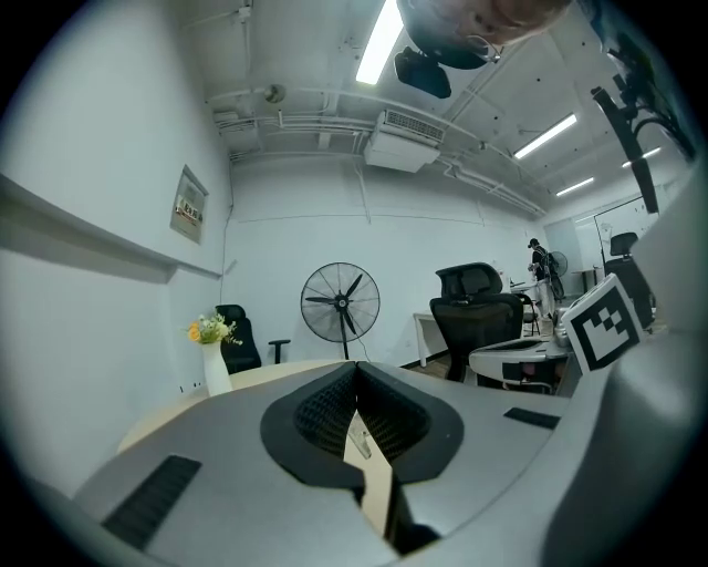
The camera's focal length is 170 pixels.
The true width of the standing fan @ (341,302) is eighty-two centimetres.
